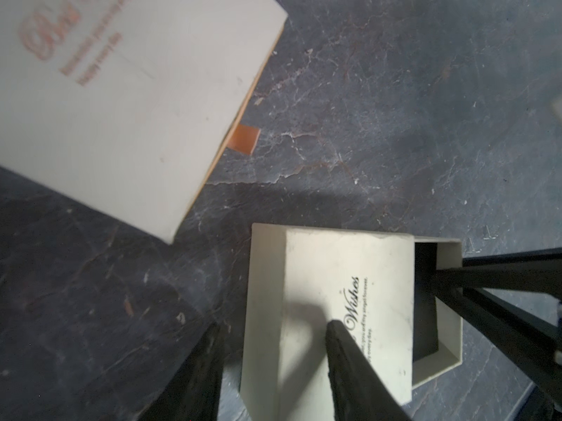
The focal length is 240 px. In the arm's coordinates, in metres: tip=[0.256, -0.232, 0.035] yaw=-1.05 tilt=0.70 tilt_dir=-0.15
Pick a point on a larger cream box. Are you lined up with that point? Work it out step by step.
Larger cream box: pixel (96, 102)
Where the gripper would land if lowered vertically: (272, 337)
Gap right in the image ≈ -0.059 m
Gap up in the image ≈ 0.074 m
Image right, in the arm's axes = (cos(yaw), sin(yaw)) = (cos(-1.05), sin(-1.05)) = (0.498, -0.867)
Image up, in the arm's axes = (-sin(yaw), cos(yaw)) = (0.867, 0.498)
Move = gap right × image right + gap up × image up = -0.059 × (0.498, -0.867) + 0.074 × (0.867, 0.498) = (0.035, 0.088) m
Target = tip + move = (0.256, -0.232) + (0.035, 0.088) = (0.291, -0.144) m
Length of the move = √(0.035² + 0.088²) = 0.095 m
Lined up (within 0.02 m)? 0.095 ≥ 0.02, so no
